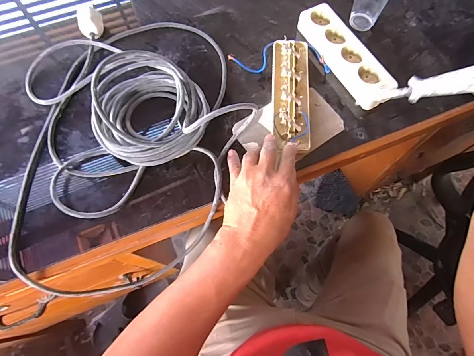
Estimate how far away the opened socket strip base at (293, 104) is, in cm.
47.5
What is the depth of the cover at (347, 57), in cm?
50.0
